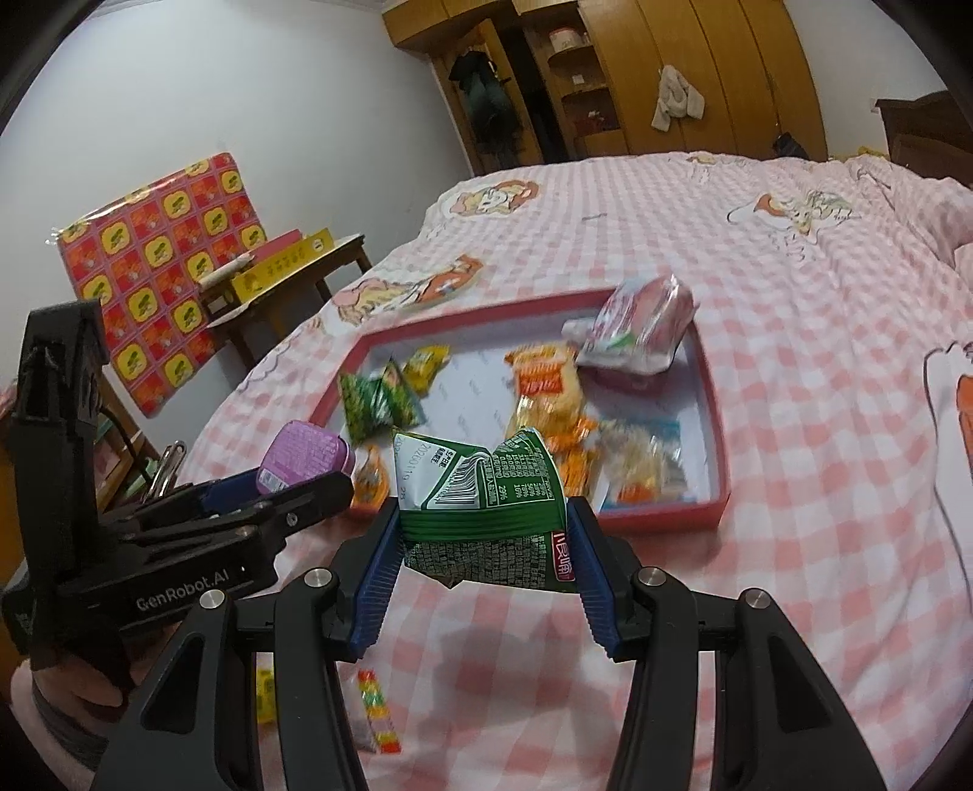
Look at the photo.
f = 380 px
teleop here, will the green snack packet located at x=481, y=515 fit between the pads at 80 millimeters open?
yes
What's the as-the-crow-flies distance from the tray located at x=467, y=404 to the green snack packet located at x=481, y=515? In millimetres, please.
My estimate is 172 millimeters.
